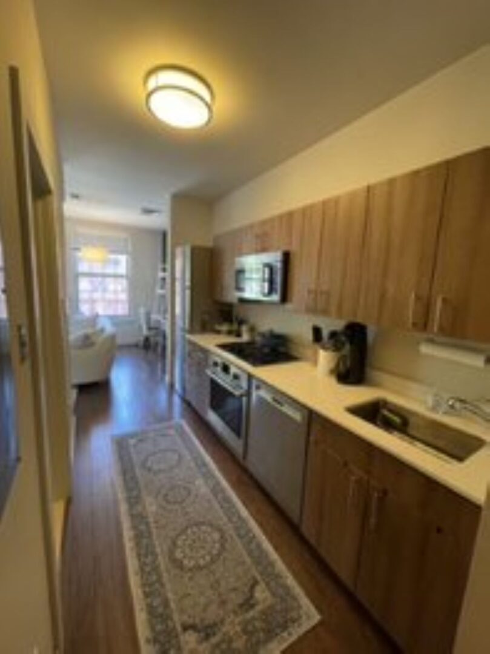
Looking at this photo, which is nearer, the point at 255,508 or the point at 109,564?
the point at 109,564

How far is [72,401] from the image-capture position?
348 cm

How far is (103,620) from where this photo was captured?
1.41 metres

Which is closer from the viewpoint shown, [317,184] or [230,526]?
[230,526]

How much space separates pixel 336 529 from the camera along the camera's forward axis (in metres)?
1.57

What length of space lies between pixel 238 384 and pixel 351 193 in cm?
156

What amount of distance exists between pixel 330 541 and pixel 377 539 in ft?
1.12

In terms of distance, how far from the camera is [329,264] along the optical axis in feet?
6.61

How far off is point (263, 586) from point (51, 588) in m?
0.98

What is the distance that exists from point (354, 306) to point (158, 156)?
2.30 m

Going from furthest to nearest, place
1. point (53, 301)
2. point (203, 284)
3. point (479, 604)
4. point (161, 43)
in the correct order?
point (203, 284) > point (53, 301) > point (161, 43) > point (479, 604)

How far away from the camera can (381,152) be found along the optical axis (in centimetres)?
197

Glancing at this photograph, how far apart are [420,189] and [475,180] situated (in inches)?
9.5

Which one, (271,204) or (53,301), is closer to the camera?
(53,301)

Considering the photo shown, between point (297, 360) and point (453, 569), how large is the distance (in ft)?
5.70

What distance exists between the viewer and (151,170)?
10.6 ft

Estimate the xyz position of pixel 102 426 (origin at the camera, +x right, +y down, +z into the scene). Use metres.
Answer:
(-1.47, 1.02, 3.21)

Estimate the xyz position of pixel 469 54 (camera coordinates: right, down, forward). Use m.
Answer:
(1.07, -1.31, 1.49)

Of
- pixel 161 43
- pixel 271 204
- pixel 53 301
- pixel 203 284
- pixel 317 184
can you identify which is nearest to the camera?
pixel 161 43

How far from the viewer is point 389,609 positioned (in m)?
1.30

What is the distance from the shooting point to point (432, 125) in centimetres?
168

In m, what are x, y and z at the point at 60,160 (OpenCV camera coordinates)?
(-1.63, -1.47, 2.74)

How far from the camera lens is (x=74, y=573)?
63.7 inches
